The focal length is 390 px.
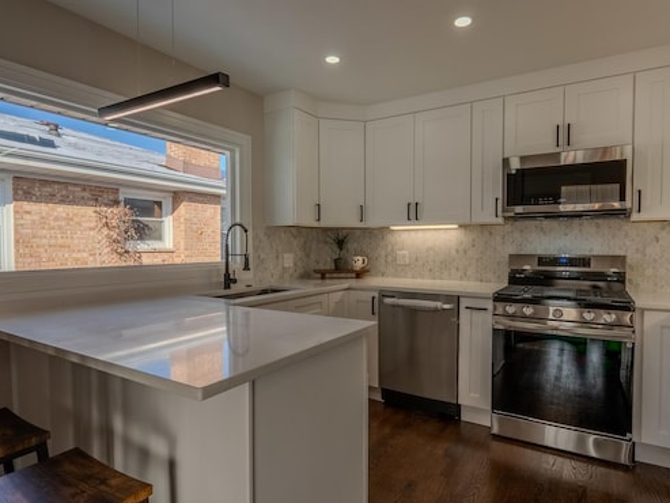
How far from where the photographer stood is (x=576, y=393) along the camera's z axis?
7.71ft

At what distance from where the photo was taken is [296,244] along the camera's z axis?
391 centimetres

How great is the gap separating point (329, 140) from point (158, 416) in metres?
2.80

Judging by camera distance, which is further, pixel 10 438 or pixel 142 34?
pixel 142 34

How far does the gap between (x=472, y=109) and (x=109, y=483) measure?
3.19m

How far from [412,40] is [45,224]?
2.42 metres

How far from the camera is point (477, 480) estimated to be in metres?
2.14

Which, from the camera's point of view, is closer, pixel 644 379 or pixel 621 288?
pixel 644 379

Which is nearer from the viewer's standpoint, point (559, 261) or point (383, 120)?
point (559, 261)

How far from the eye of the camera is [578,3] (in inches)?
79.5

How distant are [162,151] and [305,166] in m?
1.13

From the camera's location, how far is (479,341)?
110 inches

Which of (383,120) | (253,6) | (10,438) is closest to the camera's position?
(10,438)

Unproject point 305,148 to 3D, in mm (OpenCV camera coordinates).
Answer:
(-251, -899, 3484)

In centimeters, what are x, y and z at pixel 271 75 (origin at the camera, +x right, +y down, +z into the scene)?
(-48, -135, 308)

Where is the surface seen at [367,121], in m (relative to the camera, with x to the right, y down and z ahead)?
(0.32, -1.21, 3.69)

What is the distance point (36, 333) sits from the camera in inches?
62.4

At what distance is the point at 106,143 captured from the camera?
102 inches

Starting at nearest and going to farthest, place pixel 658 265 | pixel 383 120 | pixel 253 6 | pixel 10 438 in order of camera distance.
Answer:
pixel 10 438
pixel 253 6
pixel 658 265
pixel 383 120

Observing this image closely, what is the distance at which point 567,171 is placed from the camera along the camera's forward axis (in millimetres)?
2628

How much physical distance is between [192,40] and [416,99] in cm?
182

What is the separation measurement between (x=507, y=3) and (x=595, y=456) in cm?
269

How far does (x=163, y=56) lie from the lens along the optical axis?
275 cm
